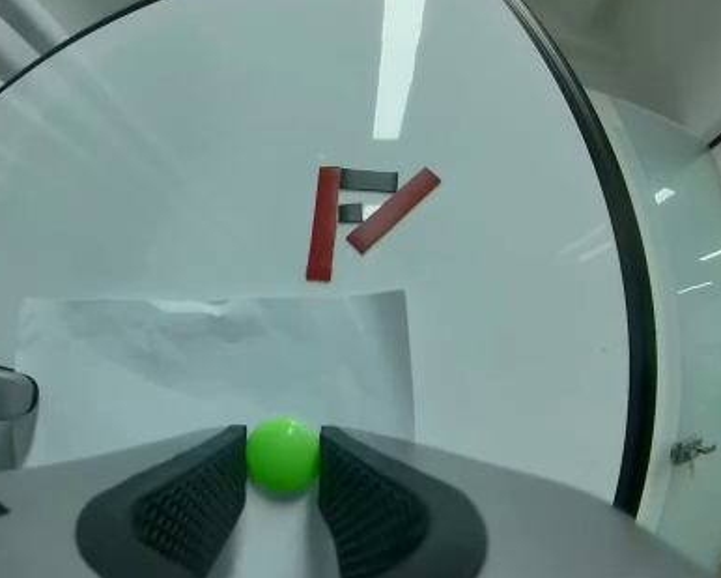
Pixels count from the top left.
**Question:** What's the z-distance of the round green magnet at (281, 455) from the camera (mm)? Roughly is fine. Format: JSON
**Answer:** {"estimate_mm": 101}

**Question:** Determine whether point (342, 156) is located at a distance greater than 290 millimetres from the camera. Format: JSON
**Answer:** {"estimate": false}

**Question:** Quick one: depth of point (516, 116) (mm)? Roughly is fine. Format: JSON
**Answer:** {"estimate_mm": 147}

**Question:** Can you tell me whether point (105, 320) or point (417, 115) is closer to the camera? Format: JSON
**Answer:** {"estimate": "point (105, 320)"}

